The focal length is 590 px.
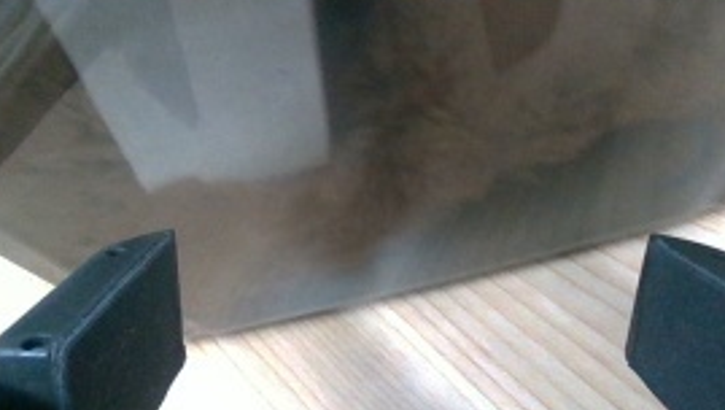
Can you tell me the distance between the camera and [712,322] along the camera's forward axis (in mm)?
81

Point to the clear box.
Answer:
[343, 90]

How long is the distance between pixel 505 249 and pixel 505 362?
0.03m

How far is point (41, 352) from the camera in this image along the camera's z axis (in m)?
0.06

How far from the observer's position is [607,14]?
8.9 cm

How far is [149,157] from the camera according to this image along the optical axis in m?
0.09

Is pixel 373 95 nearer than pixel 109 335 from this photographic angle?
No

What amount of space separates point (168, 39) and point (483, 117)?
0.198 feet

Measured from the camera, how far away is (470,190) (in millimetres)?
134

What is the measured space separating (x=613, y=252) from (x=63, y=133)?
0.448 feet

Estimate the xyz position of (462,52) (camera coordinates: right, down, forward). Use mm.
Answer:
(16, -25, 99)

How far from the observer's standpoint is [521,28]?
8.6 centimetres

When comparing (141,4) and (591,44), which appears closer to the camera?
(141,4)

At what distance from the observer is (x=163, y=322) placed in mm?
86

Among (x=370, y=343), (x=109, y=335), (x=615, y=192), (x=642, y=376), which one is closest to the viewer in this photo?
(x=109, y=335)

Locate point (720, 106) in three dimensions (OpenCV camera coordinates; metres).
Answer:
(0.074, -0.020, 0.124)

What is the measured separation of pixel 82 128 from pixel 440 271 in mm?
101

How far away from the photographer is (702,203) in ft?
0.49
